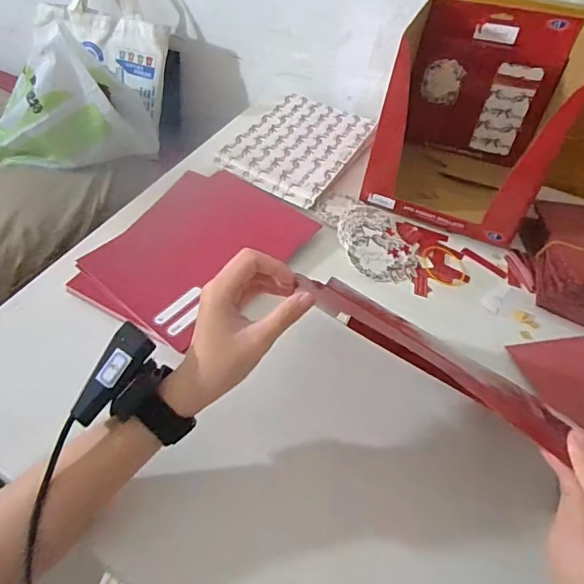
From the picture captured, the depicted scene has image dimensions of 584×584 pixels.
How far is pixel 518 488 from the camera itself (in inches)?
17.80

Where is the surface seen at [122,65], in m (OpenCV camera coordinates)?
(-0.346, -0.461, 0.837)

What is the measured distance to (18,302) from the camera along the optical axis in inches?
19.19

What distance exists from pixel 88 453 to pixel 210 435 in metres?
0.125

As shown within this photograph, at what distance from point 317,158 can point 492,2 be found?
0.336 meters

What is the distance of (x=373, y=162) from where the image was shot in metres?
0.638

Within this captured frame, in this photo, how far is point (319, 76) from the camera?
2.717ft

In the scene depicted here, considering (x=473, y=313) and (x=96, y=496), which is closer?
(x=96, y=496)

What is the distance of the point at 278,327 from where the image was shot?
0.350 metres

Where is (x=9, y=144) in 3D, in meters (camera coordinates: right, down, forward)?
(-0.539, -0.276, 0.780)

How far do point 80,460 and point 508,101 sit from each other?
2.418 ft

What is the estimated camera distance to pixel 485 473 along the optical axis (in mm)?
464

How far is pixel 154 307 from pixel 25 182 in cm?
51.0

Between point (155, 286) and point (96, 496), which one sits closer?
point (96, 496)

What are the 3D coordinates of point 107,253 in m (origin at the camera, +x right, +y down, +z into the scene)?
(-0.226, -0.048, 0.539)

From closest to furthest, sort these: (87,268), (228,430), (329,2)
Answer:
(228,430) → (87,268) → (329,2)

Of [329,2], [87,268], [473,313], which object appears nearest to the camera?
[87,268]

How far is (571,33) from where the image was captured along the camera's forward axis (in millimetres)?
640

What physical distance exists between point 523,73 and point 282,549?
2.244ft

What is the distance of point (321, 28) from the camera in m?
0.776

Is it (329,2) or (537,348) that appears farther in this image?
(329,2)

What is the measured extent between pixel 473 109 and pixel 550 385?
44.0 centimetres

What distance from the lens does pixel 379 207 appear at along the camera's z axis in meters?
0.669
